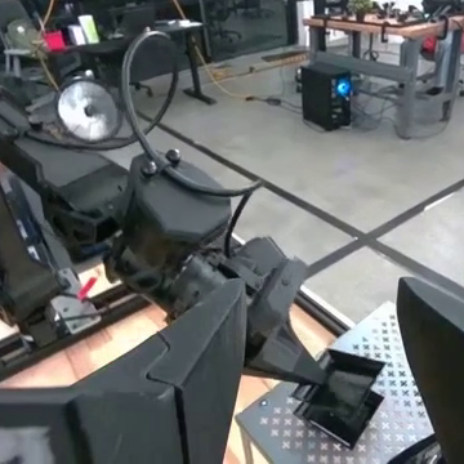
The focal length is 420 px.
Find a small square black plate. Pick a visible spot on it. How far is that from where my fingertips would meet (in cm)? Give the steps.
Where the fingertips would meet: pixel (332, 300), depth ≈ 10.9 cm
Small square black plate: pixel (340, 404), depth ≈ 39.0 cm
Ahead = object depth − fingertip depth = 39.0 − 10.9 = 28.1 cm
Right of the fingertips ≈ 3.5 cm
Down from the fingertips ≈ 14.5 cm
Straight-line distance = √(ahead² + right² + down²) = √(28.1² + 3.5² + 14.5²) = 31.8 cm
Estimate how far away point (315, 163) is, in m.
3.188
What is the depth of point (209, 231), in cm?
29.6
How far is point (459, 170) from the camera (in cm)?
294.5
